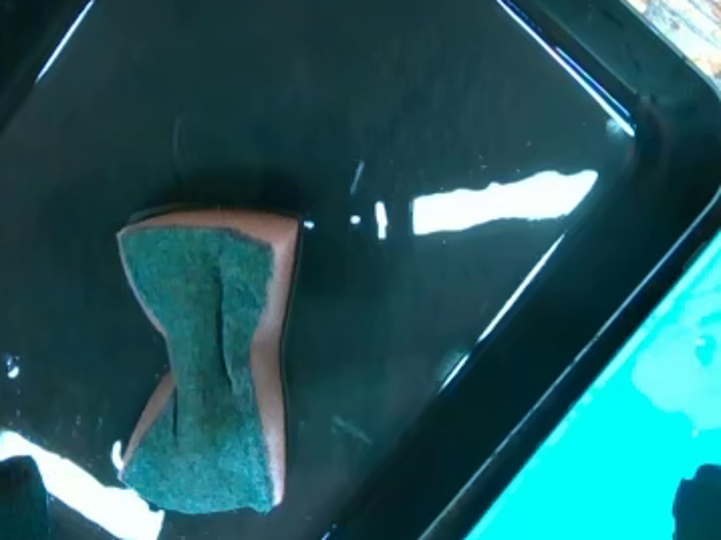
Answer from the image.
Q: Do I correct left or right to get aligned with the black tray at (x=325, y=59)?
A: Hmm, left.
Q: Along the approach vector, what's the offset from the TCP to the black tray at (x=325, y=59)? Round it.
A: I'd say 15 centimeters.
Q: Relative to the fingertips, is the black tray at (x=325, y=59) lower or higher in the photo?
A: In the photo, the black tray at (x=325, y=59) appears higher than the fingertips.
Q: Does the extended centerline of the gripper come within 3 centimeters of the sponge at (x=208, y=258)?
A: No
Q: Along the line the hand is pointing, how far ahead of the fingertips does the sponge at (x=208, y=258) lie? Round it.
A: 10 centimeters or so.
